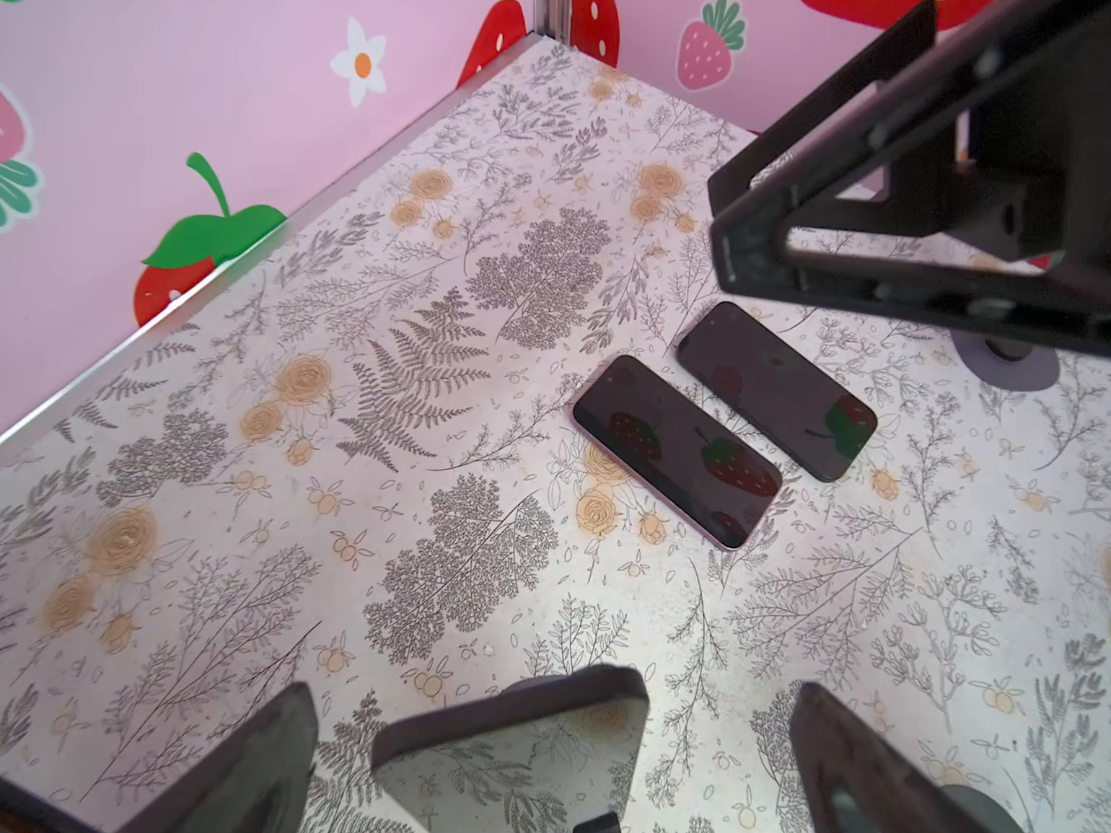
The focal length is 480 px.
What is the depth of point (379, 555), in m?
0.306
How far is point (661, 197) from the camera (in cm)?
44.1
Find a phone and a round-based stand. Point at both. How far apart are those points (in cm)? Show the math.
Phone: pixel (815, 420), depth ≈ 34.5 cm
Round-based stand: pixel (1017, 366), depth ≈ 37.7 cm
Offset in the image plane ≈ 17.9 cm
Depth offset = 37.7 - 34.5 = 3.2 cm
Distance = √(offset in the image plane² + depth offset²) = √(17.9² + 3.2²) = 18.2 cm
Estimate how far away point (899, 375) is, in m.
0.370
